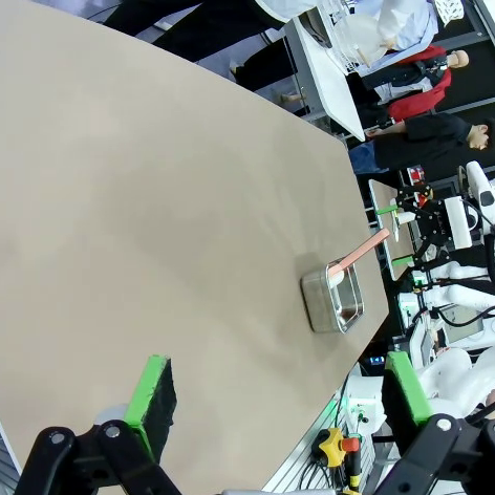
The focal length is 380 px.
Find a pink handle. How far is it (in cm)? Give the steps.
Location: (383, 233)
Opposite edges: (328, 275), (387, 230)
Apparent size = sqrt((387 - 328)**2 + (275 - 230)**2) = 74 px
Actual size ~ 13.5 cm
Distance = focal length * actual size / apparent size = 380 * 13.5 / 74 = 69.3 cm
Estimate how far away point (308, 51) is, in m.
1.219
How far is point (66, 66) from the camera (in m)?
0.308
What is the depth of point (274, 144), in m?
0.708
